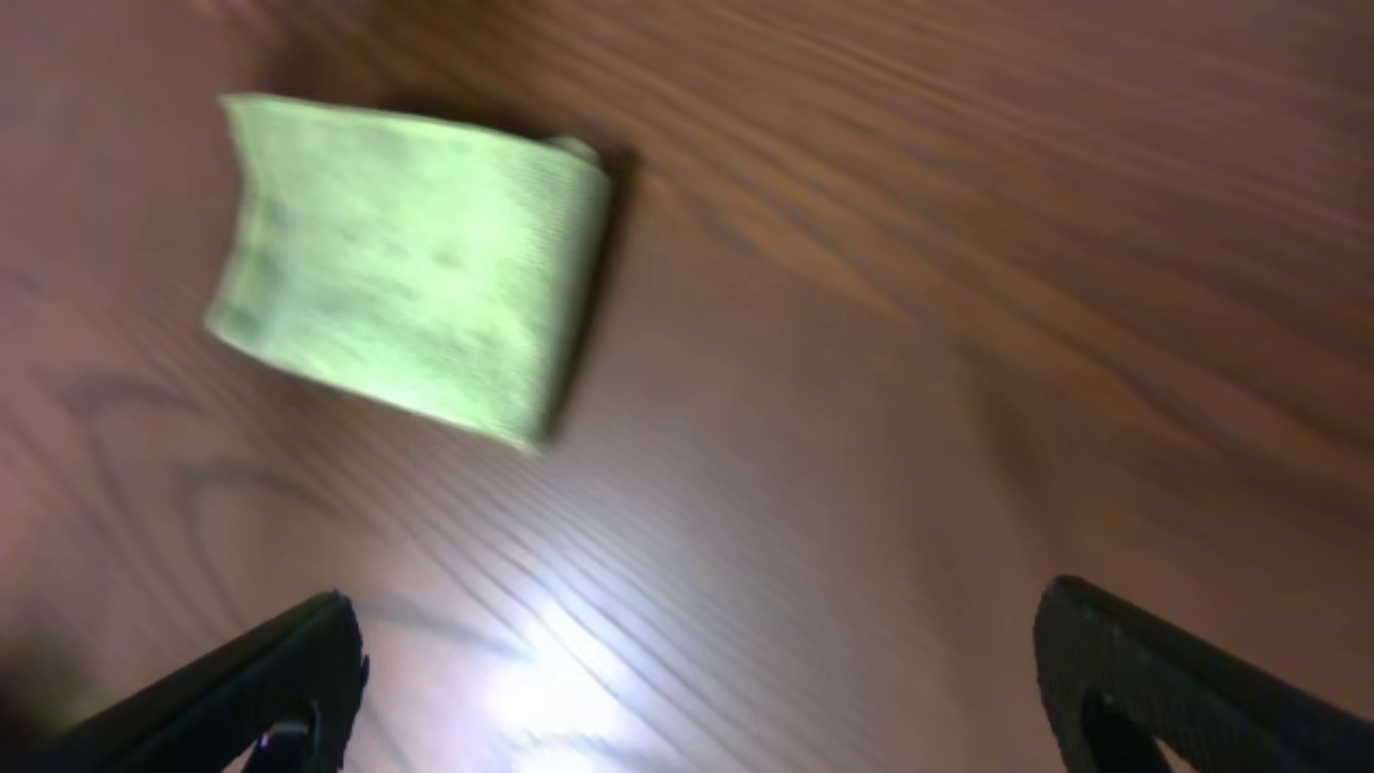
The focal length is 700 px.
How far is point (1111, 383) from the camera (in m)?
0.231
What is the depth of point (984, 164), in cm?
25.4
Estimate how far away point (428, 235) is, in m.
0.272
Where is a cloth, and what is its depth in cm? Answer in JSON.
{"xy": [421, 222], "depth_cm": 27.1}
